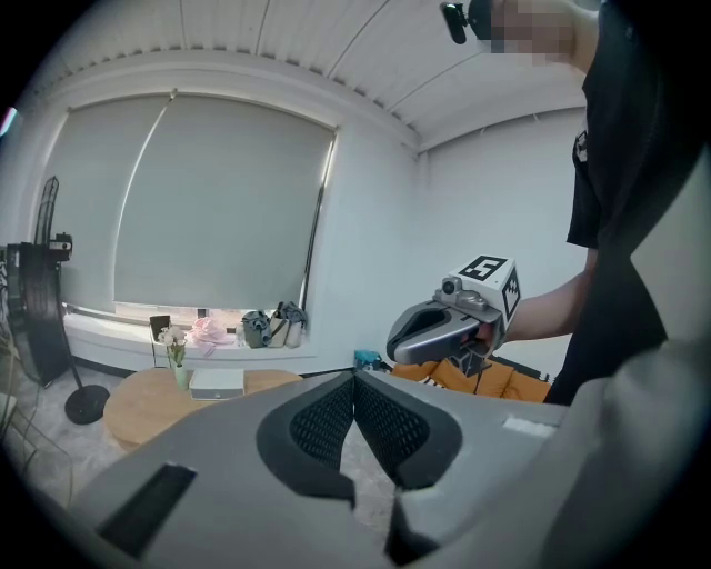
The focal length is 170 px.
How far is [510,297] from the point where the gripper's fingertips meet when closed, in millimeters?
197

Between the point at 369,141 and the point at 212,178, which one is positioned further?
the point at 369,141

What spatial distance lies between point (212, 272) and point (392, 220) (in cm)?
180.6

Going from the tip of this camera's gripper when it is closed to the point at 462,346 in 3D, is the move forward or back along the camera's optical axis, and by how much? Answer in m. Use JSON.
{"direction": "forward", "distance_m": 0.064}

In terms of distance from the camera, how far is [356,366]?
165.4 cm

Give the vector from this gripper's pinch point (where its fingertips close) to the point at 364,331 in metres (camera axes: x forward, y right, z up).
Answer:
(1.639, 0.104, -0.455)

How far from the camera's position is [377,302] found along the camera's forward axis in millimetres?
1778

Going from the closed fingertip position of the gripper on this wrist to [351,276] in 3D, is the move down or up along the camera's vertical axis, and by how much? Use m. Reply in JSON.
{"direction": "up", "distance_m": 0.129}

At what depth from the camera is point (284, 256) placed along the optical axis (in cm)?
147.6

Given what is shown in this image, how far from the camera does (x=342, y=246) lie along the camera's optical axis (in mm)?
1483

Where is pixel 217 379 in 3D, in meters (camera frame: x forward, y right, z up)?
(0.590, -0.639, -0.445)

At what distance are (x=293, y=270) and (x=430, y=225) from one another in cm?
152.9

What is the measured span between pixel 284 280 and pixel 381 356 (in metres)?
1.381

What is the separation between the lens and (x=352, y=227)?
150.7cm

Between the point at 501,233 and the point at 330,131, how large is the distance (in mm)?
1971

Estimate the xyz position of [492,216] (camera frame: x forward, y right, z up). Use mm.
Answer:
(1194, 1238, 611)

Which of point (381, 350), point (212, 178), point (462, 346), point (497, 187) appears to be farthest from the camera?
point (381, 350)

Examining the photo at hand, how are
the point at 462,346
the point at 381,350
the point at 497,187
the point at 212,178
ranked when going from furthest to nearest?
the point at 381,350
the point at 497,187
the point at 212,178
the point at 462,346

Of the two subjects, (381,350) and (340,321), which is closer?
(340,321)

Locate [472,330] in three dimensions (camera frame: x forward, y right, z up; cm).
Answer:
(16.5, 13.5, -5.3)

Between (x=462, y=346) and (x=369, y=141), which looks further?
(x=369, y=141)

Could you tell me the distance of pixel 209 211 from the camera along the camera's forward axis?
3.495 ft

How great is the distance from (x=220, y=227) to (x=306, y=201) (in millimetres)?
799

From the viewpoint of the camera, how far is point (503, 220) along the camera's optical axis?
3.656 ft

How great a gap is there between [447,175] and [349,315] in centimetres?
187.8

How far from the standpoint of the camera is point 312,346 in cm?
145.5

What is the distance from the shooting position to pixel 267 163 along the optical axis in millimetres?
1226
